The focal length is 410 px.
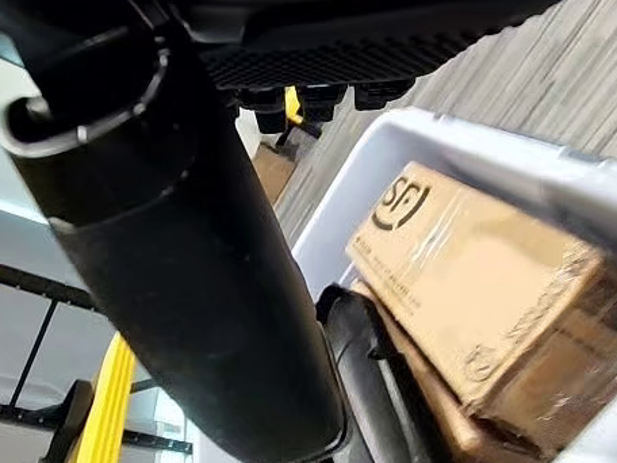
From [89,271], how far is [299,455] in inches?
2.53

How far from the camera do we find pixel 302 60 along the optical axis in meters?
0.07

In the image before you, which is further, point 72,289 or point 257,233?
point 72,289

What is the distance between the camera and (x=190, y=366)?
71mm

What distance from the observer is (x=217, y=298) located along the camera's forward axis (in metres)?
0.07

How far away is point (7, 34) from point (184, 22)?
0.074 ft

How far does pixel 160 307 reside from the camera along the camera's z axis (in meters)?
0.06

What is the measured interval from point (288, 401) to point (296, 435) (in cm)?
1.2

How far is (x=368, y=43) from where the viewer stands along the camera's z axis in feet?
0.23

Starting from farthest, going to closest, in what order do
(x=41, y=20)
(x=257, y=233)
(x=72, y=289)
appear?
(x=72, y=289), (x=257, y=233), (x=41, y=20)

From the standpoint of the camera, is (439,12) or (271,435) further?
(271,435)

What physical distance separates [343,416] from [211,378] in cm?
3.9

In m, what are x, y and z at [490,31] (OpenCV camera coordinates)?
(0.028, -0.031, 0.067)

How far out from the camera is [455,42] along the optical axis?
0.07m

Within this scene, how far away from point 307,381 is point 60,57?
0.07m

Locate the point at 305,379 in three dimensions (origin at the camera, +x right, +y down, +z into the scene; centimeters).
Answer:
(-0.1, 3.0, 8.2)

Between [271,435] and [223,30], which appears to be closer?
[223,30]

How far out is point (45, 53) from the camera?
51 mm

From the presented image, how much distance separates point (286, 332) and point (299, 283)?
0.033 feet

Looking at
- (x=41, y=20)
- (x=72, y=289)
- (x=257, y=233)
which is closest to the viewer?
(x=41, y=20)

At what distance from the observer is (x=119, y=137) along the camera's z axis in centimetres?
5.1

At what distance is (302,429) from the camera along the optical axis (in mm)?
89

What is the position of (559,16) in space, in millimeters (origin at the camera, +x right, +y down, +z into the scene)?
(554, -476, 949)
